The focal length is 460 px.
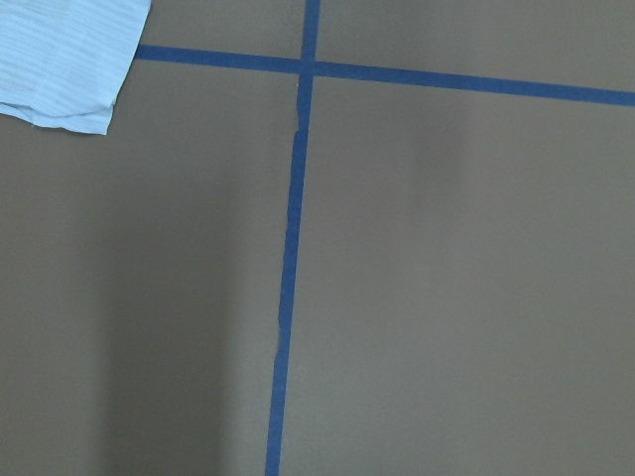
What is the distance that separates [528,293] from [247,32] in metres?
0.272

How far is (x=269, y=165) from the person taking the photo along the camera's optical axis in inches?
12.69

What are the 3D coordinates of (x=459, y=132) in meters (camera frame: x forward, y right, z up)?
(0.326, 0.100, 0.074)

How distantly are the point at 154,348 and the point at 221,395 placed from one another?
0.191 feet

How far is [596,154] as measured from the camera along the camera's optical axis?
330 millimetres

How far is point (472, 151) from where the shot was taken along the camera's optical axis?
327 mm

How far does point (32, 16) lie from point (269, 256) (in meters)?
0.231

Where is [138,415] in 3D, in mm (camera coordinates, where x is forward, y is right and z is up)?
(327, -128, -127)

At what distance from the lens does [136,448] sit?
0.328 m

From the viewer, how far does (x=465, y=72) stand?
324 mm

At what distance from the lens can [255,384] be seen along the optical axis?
1.078ft

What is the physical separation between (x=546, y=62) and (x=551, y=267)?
14.6cm

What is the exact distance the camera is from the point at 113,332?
324mm

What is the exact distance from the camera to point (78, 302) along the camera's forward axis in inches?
12.68

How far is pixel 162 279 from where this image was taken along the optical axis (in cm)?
32.3

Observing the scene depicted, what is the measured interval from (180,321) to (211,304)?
1.00 inches

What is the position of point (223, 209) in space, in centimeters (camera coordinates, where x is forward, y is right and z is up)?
(32.3, -6.7, 1.9)

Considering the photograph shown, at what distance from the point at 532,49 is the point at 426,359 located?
234 mm
